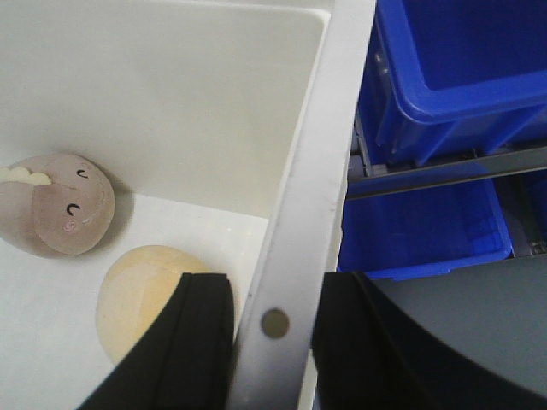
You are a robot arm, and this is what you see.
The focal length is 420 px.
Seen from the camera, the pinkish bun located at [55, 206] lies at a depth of 12.0 inches.
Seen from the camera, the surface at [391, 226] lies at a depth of 37.0 inches.
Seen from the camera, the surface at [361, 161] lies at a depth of 18.3 inches.
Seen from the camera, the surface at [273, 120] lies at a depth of 9.3 inches.
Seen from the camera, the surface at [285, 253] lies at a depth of 3.9 inches.
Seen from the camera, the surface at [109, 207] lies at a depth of 13.4 inches.
